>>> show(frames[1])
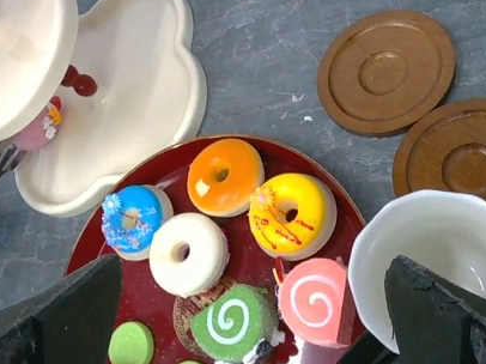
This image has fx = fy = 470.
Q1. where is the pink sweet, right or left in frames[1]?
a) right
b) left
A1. a)

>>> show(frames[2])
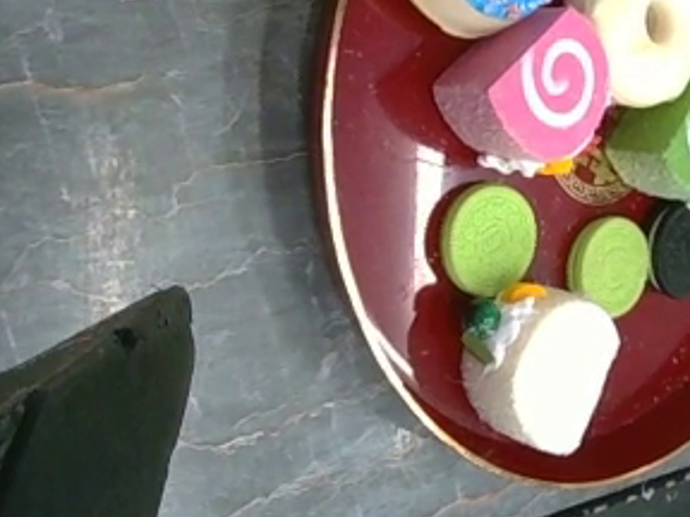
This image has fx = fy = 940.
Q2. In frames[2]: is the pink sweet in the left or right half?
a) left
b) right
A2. b)

